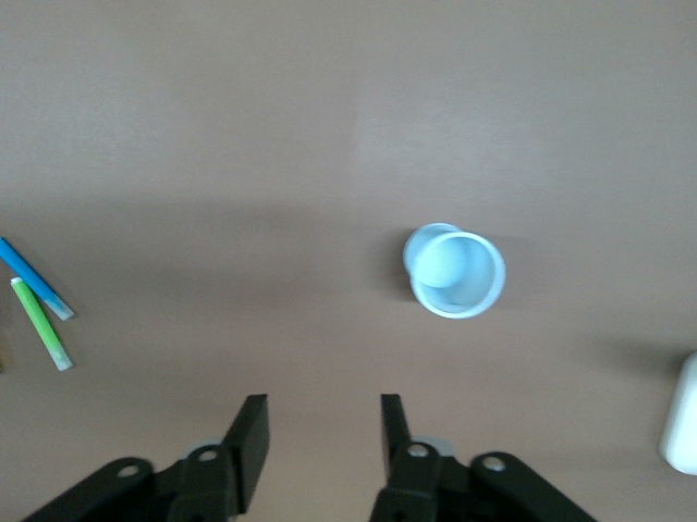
sideways alignment to the pale blue cup near <455, 271>: 13.9 cm right
the pale blue cup near <455, 271> approach depth from the fingertips: 34.3 cm
